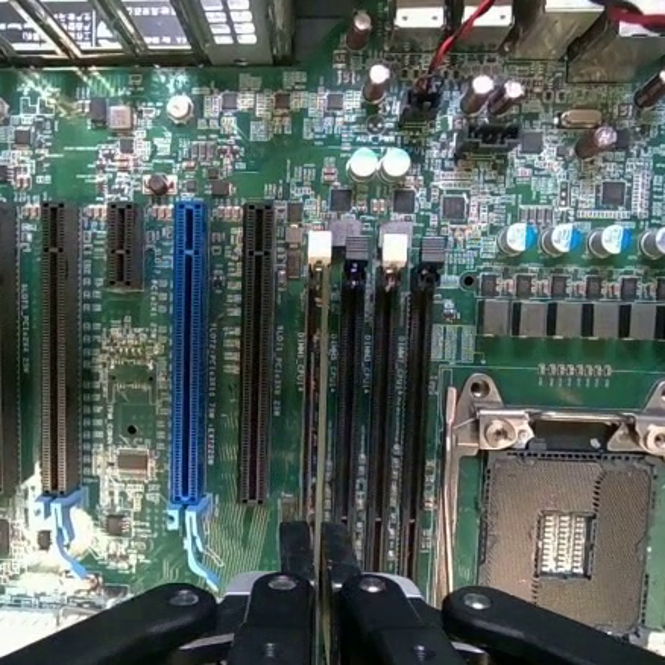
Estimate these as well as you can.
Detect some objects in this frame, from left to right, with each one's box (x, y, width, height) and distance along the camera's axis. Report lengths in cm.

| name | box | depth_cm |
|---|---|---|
| black expansion slot | [39, 202, 43, 293] | 18.1 |
| blue expansion slot | [170, 200, 38, 306] | 17.5 |
| black expansion slot | [237, 203, 38, 301] | 17.6 |
| cylindrical capacitor | [346, 11, 27, 41] | 16.6 |
| cylindrical capacitor | [346, 147, 34, 37] | 17.1 |
| cylindrical capacitor | [361, 62, 31, 41] | 16.8 |
| black RAM slot | [399, 264, 38, 316] | 17.0 |
| cylindrical capacitor | [460, 74, 35, 41] | 16.3 |
| cylindrical capacitor | [487, 80, 38, 35] | 16.2 |
| cylindrical capacitor | [496, 223, 40, 34] | 17.0 |
| cylindrical capacitor | [541, 223, 40, 34] | 16.9 |
| cylindrical capacitor | [574, 124, 44, 35] | 16.4 |
| cylindrical capacitor | [588, 225, 44, 33] | 16.8 |

